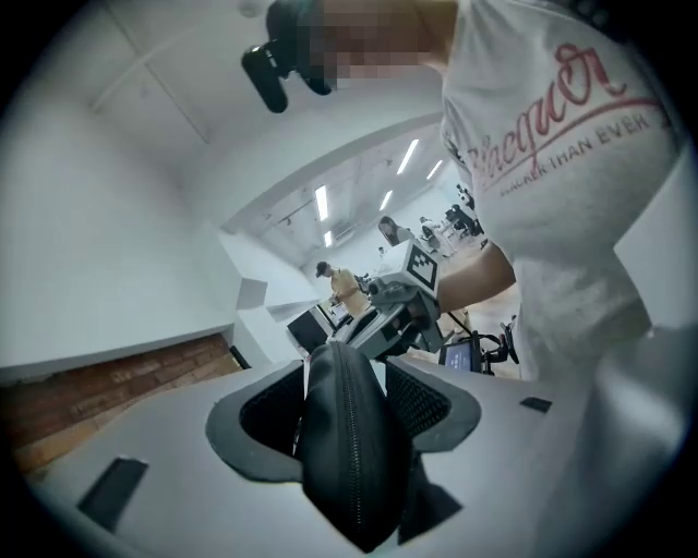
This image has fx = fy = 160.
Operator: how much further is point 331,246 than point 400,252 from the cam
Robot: 395.3 centimeters.
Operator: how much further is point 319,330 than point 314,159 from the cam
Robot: 72.4 centimeters.
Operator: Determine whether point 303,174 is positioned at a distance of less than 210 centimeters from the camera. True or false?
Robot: True.
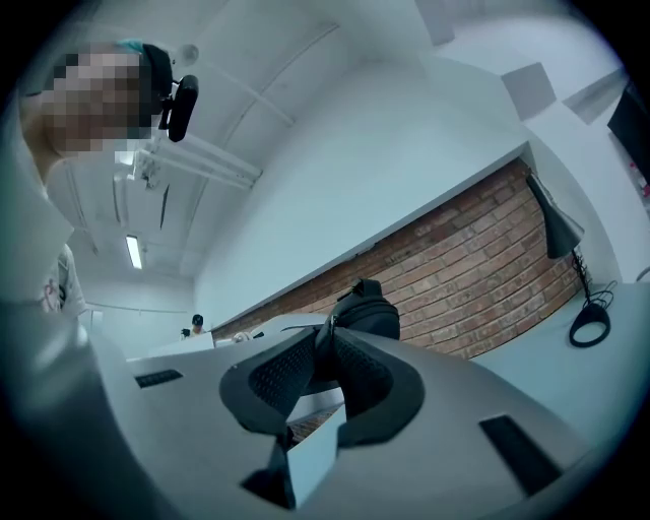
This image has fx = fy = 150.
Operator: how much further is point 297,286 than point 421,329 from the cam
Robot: 40.7 centimeters.
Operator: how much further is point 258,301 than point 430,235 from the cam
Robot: 53.9 centimeters.
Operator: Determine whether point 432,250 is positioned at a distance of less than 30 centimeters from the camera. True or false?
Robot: False.
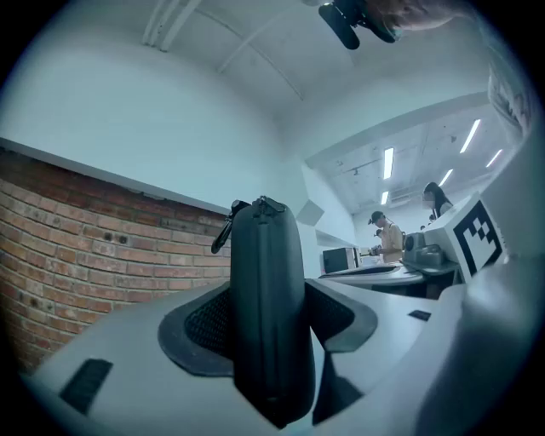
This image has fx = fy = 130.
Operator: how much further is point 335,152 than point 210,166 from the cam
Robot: 45.4 centimeters.
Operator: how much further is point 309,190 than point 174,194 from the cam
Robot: 58.5 centimeters.
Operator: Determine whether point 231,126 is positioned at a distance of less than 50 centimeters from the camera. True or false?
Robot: False.
